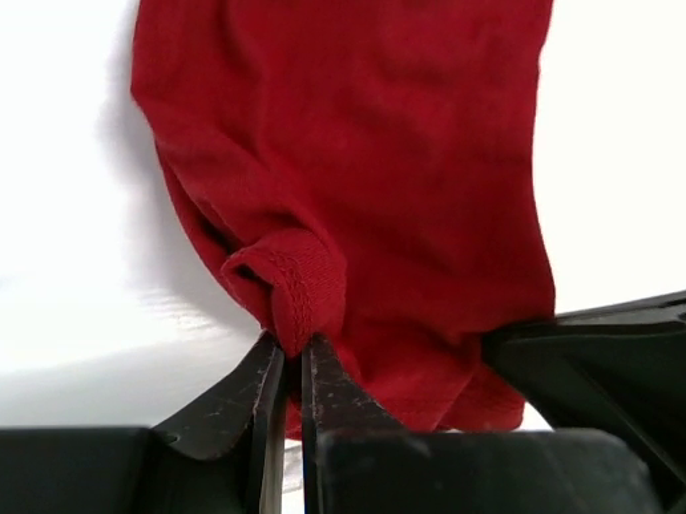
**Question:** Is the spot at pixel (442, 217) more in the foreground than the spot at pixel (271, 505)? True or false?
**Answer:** false

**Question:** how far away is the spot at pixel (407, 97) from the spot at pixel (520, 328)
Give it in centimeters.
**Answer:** 9.6 cm

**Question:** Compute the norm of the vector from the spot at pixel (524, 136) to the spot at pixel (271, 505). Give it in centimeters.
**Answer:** 19.0 cm

